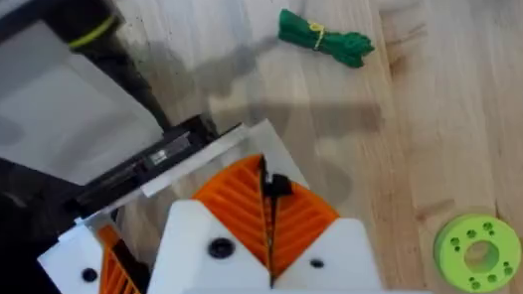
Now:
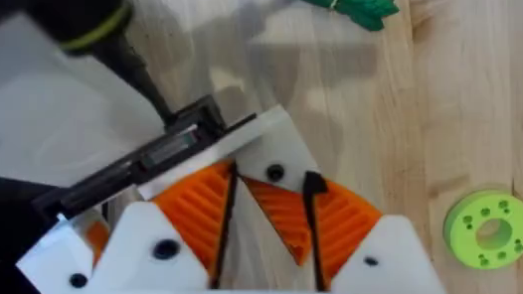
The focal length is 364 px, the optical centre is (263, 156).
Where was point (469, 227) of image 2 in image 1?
[457, 250]
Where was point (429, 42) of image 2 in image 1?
[405, 76]
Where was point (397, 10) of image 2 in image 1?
[373, 48]
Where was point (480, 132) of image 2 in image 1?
[460, 158]
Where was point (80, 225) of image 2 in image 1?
[87, 226]
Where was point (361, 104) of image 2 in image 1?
[347, 133]
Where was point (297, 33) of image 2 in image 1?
[287, 70]
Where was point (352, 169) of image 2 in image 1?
[342, 193]
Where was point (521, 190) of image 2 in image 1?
[505, 213]
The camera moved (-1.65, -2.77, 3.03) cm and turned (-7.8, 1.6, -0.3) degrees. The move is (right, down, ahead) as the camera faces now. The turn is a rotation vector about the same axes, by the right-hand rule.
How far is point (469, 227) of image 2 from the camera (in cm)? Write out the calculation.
In image 1: (457, 250)
Lens distortion: small
Corrected for the turn = (457, 250) rotated by (7.8, -1.6, 0.3) degrees = (439, 199)
Parallax in x = 439 - 469 = -30 px
Pixels from centre = 439 - 263 = 176 px
Depth = (focal length × move right - pixels from centre × move ahead) / parallax = (364 × (-1.65) - 176 × 3.03) / (-30) = (-600.6 - 533.28) / (-30) = -1133.88 / (-30) = 37.8 cm
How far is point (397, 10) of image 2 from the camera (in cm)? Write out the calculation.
In image 1: (373, 48)
Lens distortion: small
Corrected for the turn = (373, 48) rotated by (7.8, -1.6, 0.3) degrees = (368, -7)
Parallax in x = 368 - 397 = -29 px
Pixels from centre = 368 - 263 = 105 px
Depth = (focal length × move right - pixels from centre × move ahead) / parallax = (364 × (-1.65) - 105 × 3.03) / (-29) = (-600.6 - 318.15) / (-29) = -918.75 / (-29) = 31.7 cm
